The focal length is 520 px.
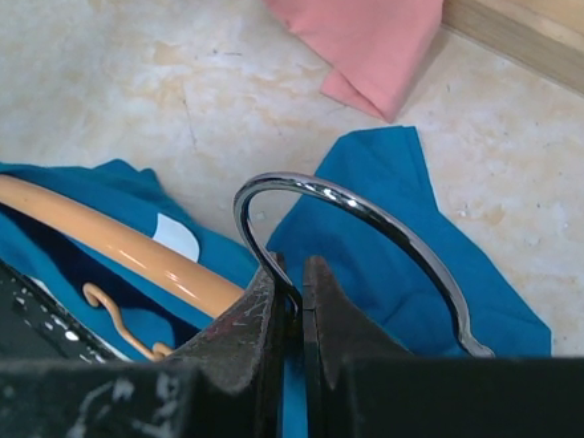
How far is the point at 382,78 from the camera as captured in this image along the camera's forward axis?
451 millimetres

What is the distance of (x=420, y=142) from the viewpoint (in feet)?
1.483

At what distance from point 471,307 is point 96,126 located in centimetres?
38.2

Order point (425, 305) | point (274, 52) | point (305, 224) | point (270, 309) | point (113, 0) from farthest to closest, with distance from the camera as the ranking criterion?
point (113, 0) → point (274, 52) → point (305, 224) → point (425, 305) → point (270, 309)

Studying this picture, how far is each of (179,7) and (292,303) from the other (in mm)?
504

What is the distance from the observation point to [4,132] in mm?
524

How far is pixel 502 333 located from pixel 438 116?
0.197 metres

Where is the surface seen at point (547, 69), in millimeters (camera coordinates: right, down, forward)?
(228, -133, 447)

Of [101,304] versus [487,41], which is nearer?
[101,304]

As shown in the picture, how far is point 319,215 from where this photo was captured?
0.426m

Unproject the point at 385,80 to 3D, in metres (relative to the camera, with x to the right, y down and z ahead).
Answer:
(0.083, -0.122, 0.450)

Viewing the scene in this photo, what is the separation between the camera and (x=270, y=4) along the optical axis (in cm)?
46.2

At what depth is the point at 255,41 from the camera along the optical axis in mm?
512

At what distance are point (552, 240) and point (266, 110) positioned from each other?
0.276 meters

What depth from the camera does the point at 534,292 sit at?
407mm

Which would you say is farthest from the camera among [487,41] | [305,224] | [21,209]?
[487,41]

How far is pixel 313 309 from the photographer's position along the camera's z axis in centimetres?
10.2

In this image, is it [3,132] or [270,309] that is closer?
[270,309]

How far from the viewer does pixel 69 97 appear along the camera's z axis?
525 mm

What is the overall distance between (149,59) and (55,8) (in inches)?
5.40

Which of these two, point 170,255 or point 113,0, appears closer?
point 170,255

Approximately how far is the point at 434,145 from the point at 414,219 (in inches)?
2.98

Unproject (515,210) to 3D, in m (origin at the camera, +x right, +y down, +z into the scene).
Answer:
(0.187, -0.007, 0.427)
